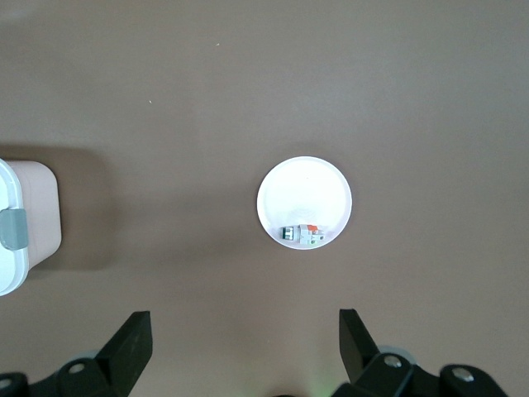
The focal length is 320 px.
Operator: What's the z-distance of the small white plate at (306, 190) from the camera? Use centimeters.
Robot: 63.4 cm.
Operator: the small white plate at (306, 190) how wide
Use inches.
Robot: 7.2 in.
